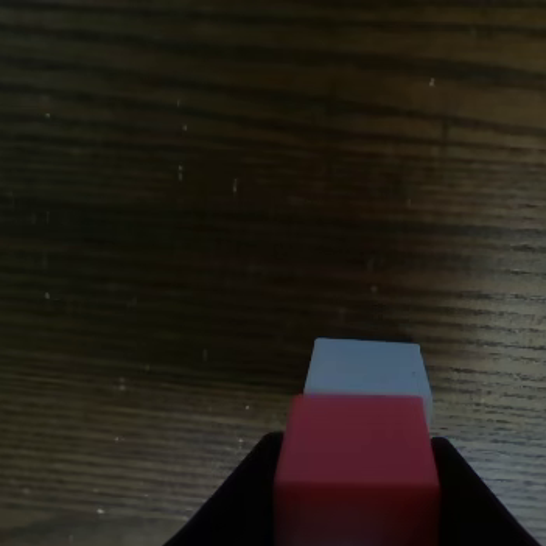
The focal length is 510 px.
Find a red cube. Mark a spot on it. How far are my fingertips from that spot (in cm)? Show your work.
Where the fingertips would meet: pixel (351, 467), depth ≈ 9.6 cm
Red cube: pixel (355, 476), depth ≈ 7.7 cm
Ahead = object depth - fingertip depth = 7.7 - 9.6 = -1.9 cm
Right of the fingertips ≈ 0.1 cm
Down from the fingertips ≈ -0.6 cm
Distance = √(ahead² + right² + down²) = √((-1.9)² + 0.1² + (-0.6)²) = 2.0 cm
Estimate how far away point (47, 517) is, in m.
0.147
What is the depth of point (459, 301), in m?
0.123
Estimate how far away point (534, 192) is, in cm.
11.5
